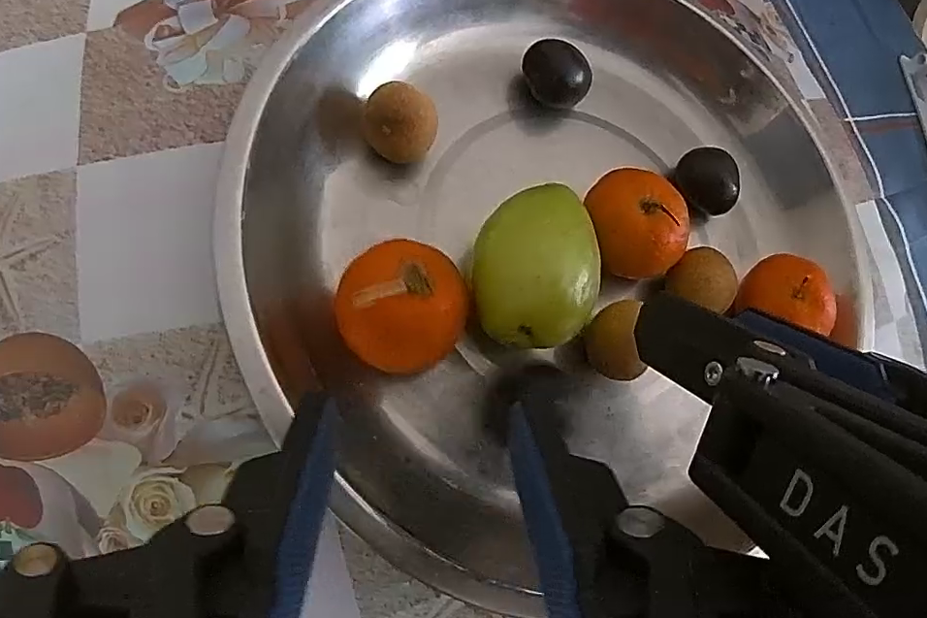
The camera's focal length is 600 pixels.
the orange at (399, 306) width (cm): 3.6
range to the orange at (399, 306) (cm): 15.3
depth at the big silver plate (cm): 21.2
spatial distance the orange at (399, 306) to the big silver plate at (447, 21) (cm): 11.8
